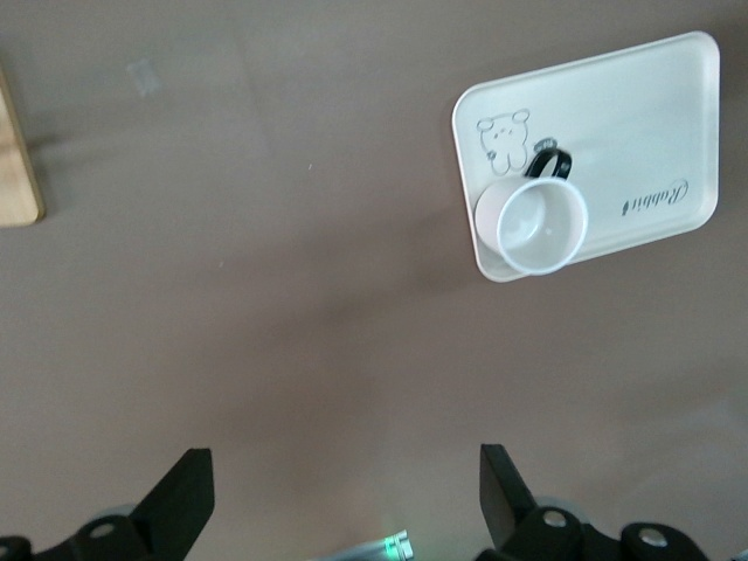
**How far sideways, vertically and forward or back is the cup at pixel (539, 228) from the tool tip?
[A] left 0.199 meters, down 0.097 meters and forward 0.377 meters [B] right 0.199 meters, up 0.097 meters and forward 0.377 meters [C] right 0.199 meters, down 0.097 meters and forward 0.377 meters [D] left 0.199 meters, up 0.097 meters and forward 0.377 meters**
[B]

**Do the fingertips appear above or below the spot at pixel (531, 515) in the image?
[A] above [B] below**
[A]

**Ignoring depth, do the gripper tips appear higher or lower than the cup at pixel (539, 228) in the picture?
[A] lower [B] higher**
[A]

